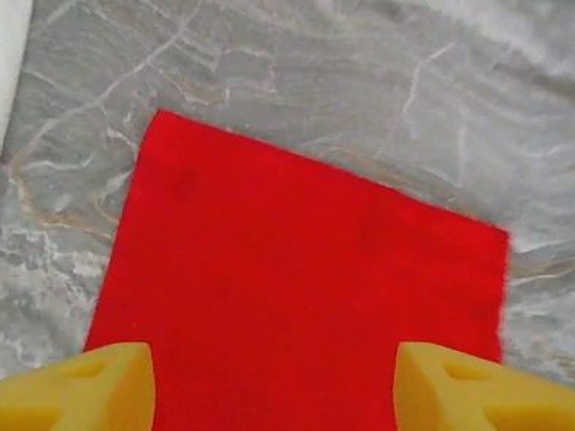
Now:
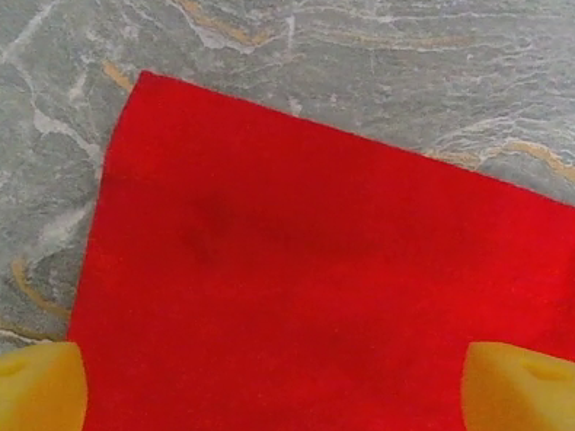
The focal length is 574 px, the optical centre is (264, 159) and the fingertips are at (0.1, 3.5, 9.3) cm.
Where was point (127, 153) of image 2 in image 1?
[149, 146]
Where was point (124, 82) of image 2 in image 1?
[149, 115]
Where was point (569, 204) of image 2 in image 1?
[368, 180]
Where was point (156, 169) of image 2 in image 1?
[163, 153]
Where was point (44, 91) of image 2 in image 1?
[112, 118]
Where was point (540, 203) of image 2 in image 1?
[352, 178]
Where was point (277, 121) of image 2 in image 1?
[221, 134]
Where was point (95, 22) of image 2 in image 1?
[137, 89]
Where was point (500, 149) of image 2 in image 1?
[331, 152]
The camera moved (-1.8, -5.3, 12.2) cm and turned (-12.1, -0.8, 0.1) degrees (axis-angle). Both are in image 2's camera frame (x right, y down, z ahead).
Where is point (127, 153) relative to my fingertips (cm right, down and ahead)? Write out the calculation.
In image 1: (149, 146)
Lens distortion: small
Corrected for the turn = (149, 146) rotated by (12.1, 0.8, -0.1) degrees = (154, 23)
Shift in y = 23 - 153 = -130 px
Pixels from centre = 23 - 159 = -136 px
Depth = (focal length · move down - pixels from centre · move ahead) / shift = (574 · (-5.3) - (-136) · 12.2) / (-130) = (-3042.2 - (-1659.2)) / (-130) = -1383 / (-130) = 10.6 cm
Right of the camera = (x - centre x) · depth / focal length = (127 - 264) · 10.6 / 574 = -2.5 cm
Down from the camera = (y - centre y) · depth / focal length = (153 - 159) · 10.6 / 574 = -0.1 cm
Offset = (right, down, depth) - fingertips = (-2.5, -0.1, 10.6) - (0.1, 3.5, 9.3) = (-2.6, -3.6, 1.3) cm
Between the fingers? no
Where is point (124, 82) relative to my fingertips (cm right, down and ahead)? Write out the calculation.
In image 1: (149, 115)
Lens distortion: small
Corrected for the turn = (149, 115) rotated by (12.1, 0.8, -0.1) degrees = (153, -10)
Shift in y = -10 - 82 = -92 px
Pixels from centre = -10 - 159 = -169 px
Depth = (focal length · move down - pixels from centre · move ahead) / shift = (574 · (-5.3) - (-169) · 12.2) / (-92) = (-3042.2 - (-2061.8)) / (-92) = -980.4 / (-92) = 10.7 cm
Right of the camera = (x - centre x) · depth / focal length = (124 - 264) · 10.7 / 574 = -2.6 cm
Down from the camera = (y - centre y) · depth / focal length = (82 - 159) · 10.7 / 574 = -1.4 cm
Offset = (right, down, depth) - fingertips = (-2.6, -1.4, 10.7) - (0.1, 3.5, 9.3) = (-2.7, -4.9, 1.4) cm
Between the fingers? no
